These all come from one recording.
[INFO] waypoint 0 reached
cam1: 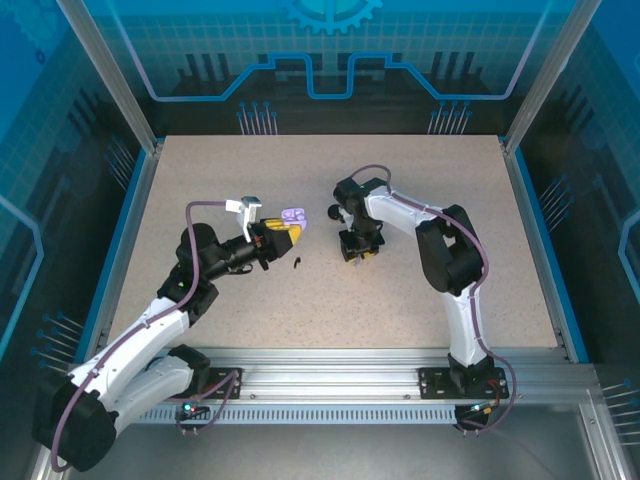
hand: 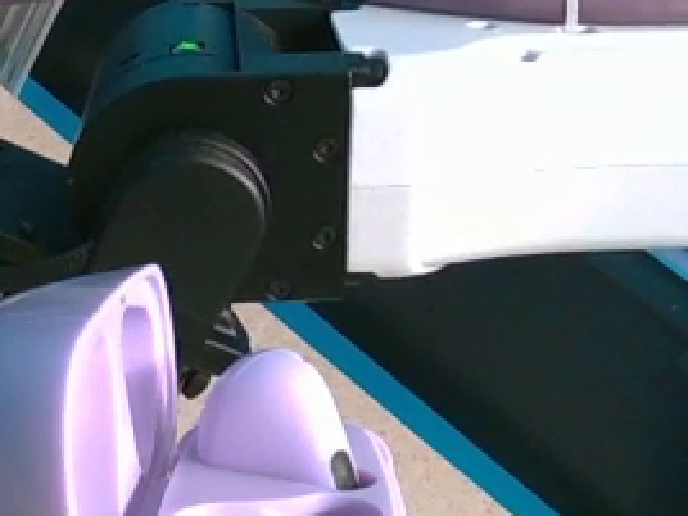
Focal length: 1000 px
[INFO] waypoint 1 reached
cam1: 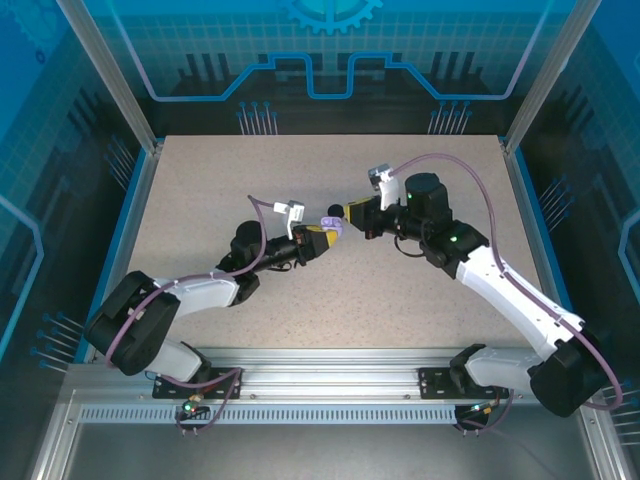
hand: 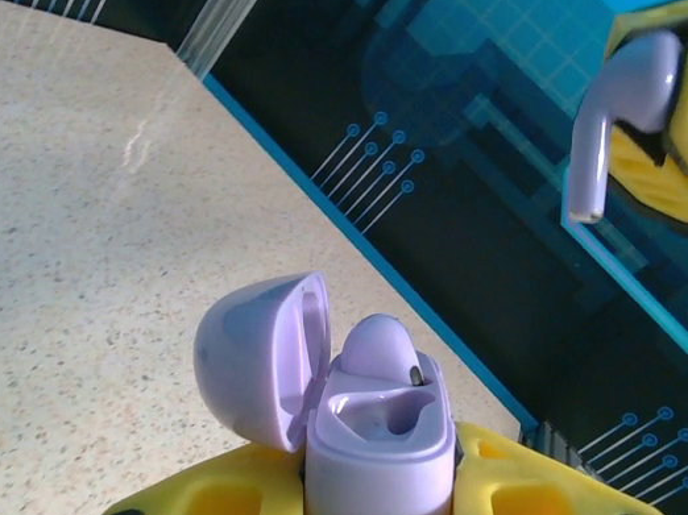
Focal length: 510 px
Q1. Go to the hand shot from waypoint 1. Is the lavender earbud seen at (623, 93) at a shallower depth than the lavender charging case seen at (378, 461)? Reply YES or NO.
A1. NO.

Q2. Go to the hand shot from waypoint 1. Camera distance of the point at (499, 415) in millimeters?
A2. 610 millimeters.

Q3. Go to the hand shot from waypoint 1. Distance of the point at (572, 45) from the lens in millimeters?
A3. 598 millimeters.

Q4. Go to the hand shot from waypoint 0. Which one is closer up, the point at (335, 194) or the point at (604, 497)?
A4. The point at (335, 194).

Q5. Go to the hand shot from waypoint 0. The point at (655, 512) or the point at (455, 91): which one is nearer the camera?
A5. The point at (455, 91).

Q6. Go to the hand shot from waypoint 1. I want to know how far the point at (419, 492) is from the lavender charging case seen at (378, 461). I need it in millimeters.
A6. 7 millimeters.

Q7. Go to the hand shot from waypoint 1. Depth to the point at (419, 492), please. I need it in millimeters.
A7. 61 millimeters.

